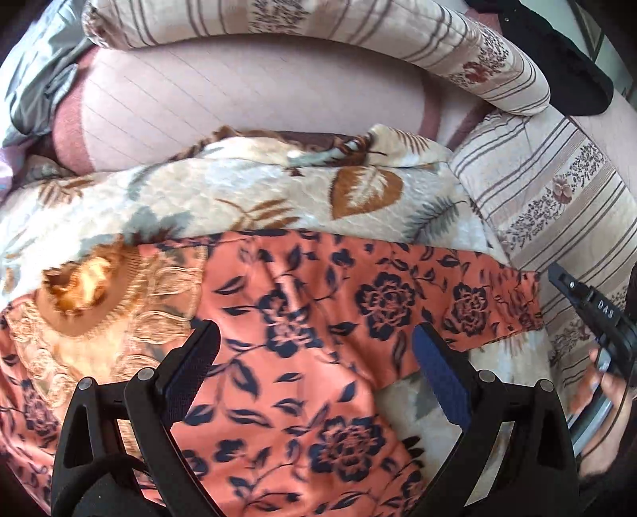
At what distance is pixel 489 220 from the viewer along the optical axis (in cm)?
41.1

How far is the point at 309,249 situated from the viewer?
0.261 m

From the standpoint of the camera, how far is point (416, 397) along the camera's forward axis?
0.701ft

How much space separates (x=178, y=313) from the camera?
0.190m

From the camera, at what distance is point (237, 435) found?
0.509ft

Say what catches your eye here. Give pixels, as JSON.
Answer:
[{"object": "lace neckline", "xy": [80, 294]}]

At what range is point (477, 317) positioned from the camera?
0.271m

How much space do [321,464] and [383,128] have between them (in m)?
0.455

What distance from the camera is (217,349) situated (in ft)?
0.338

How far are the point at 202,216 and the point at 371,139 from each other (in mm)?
273

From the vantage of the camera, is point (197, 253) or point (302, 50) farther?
point (302, 50)

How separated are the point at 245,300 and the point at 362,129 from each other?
0.361 m

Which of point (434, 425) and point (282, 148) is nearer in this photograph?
point (434, 425)

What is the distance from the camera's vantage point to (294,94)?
31.6cm

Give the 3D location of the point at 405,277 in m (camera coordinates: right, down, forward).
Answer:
(0.108, 0.021, 0.278)

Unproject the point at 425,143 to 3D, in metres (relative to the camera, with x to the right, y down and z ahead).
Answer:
(0.229, -0.242, 0.429)

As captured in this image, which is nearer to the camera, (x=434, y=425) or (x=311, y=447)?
(x=311, y=447)

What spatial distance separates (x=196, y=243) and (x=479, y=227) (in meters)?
0.456
